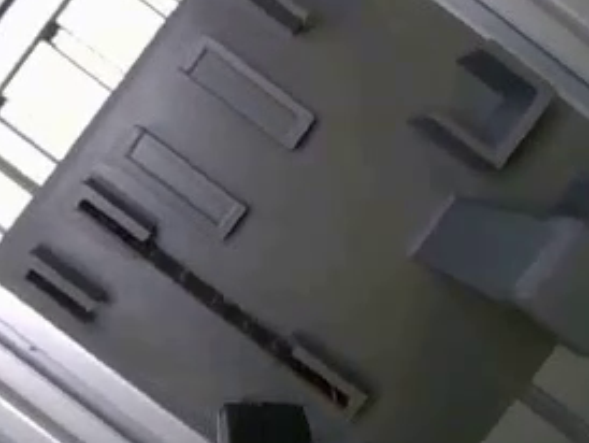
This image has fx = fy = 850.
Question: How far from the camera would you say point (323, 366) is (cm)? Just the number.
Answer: 35.0

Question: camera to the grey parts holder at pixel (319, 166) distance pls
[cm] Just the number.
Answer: 36.3

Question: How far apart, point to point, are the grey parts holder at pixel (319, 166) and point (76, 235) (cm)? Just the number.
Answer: 10.7

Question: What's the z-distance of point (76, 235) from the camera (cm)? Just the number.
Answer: 35.3

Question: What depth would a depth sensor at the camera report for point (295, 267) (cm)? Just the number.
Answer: 36.6

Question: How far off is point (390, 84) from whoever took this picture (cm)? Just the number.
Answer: 36.3

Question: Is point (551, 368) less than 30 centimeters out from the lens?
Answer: No

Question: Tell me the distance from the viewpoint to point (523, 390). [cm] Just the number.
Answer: 38.6

